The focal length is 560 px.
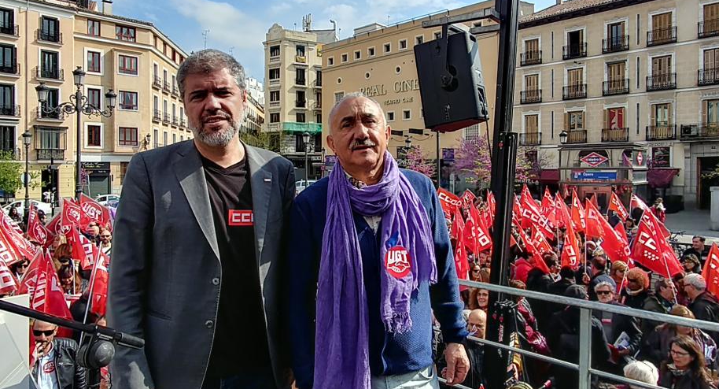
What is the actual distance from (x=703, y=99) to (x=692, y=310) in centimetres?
3365

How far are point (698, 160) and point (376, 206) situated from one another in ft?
126

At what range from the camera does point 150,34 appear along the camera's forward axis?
46.2m

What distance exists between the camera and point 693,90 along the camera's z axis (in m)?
35.0

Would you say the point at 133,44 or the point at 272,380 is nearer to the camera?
the point at 272,380

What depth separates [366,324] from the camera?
202 cm

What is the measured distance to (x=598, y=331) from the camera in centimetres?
526

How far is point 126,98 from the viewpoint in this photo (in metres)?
44.8

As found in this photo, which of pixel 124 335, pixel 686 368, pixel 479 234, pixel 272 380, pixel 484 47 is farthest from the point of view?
pixel 484 47

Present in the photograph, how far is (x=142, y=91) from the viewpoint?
149 feet

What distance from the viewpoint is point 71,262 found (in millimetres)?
8545

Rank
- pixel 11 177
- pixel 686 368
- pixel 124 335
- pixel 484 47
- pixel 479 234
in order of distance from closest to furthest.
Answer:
pixel 124 335, pixel 686 368, pixel 479 234, pixel 11 177, pixel 484 47

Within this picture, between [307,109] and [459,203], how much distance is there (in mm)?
53358

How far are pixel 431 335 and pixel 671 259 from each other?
21.9 feet

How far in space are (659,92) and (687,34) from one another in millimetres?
3750

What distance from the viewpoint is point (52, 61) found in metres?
40.9

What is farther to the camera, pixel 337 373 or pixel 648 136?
pixel 648 136

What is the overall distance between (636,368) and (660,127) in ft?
120

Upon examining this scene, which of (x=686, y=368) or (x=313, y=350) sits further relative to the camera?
(x=686, y=368)

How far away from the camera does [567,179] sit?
3305cm

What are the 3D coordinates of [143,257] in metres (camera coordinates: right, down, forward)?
(-0.76, 0.22, 1.95)

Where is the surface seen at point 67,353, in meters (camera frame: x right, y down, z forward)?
(-2.16, 1.17, 4.07)

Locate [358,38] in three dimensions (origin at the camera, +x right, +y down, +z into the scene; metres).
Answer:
(-0.14, -14.40, 52.21)
